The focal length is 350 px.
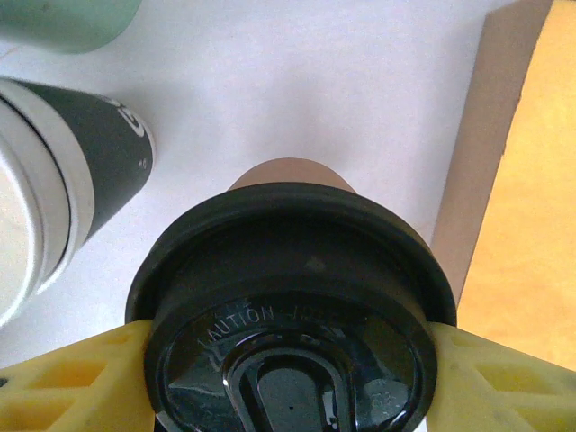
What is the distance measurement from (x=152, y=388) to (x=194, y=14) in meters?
0.193

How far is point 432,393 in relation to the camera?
0.273ft

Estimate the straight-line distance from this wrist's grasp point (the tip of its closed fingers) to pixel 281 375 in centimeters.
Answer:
1.9

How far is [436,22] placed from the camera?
194 millimetres

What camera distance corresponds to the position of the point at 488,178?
0.175 meters

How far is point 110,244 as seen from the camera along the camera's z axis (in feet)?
0.798

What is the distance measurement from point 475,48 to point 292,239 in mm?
191

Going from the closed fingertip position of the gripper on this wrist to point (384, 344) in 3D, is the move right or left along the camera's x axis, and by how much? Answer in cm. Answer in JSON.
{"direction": "right", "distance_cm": 1.9}

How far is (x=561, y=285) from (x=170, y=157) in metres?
0.246

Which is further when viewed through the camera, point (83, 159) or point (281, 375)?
point (83, 159)

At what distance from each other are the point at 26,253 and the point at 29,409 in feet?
0.188

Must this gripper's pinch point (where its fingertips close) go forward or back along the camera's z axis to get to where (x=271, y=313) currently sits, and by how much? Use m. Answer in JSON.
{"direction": "back", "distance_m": 0.023}

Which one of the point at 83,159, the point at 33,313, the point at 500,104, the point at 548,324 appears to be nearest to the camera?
the point at 83,159

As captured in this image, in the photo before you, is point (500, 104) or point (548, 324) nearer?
point (500, 104)

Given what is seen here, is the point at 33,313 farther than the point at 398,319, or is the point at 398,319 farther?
the point at 33,313

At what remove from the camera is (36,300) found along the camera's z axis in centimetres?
26.0

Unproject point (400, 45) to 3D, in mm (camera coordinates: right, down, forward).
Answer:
(64, -96, 198)

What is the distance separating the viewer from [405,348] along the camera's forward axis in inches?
2.95

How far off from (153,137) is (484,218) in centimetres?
19.3

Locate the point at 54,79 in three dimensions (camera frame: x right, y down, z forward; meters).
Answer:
(-0.139, -0.082, 0.209)

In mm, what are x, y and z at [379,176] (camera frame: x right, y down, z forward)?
(59, -25, 223)

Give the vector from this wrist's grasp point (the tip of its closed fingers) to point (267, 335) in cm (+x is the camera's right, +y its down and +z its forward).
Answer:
(-0.5, -0.9, -2.1)

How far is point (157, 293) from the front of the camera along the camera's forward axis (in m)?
0.088

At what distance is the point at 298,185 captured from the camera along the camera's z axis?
80mm

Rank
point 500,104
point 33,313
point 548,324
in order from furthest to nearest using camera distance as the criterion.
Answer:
point 33,313, point 548,324, point 500,104

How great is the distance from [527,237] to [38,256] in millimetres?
219

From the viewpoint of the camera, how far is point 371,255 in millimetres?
77
